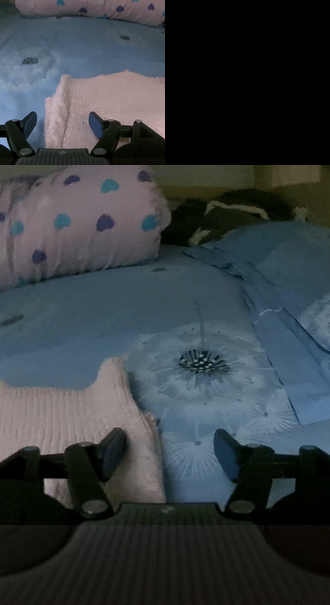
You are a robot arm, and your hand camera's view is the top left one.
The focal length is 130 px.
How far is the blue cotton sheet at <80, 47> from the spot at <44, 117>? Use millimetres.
Around 241 millimetres
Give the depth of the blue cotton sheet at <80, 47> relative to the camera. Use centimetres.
Around 35.6 centimetres
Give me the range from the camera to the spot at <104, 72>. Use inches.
Around 10.7 inches
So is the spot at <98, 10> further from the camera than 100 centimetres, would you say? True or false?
False
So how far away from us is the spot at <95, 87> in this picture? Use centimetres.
Around 21.8 centimetres
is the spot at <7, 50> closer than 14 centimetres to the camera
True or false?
False
